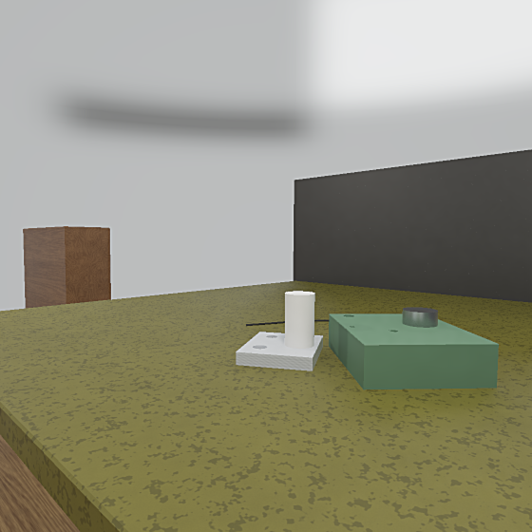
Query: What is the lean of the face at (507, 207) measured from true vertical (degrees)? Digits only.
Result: 0
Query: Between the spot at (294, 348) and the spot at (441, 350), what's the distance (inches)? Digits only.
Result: 6.6
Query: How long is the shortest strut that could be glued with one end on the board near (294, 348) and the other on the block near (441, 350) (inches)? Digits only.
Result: 0.4
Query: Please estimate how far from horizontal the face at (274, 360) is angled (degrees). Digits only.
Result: 90
